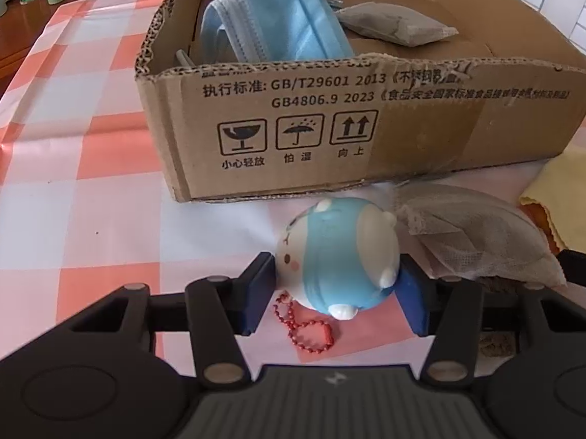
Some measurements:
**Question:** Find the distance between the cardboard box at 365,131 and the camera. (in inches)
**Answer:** 6.7 in

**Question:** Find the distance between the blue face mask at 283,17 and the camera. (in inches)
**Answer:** 6.6 in

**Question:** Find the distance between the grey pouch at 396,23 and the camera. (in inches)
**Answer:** 10.5 in

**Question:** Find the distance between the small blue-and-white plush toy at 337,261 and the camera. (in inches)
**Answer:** 4.8 in

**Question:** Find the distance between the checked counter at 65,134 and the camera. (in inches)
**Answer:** 7.9 in

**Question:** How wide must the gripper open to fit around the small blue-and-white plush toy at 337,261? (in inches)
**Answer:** 1.7 in

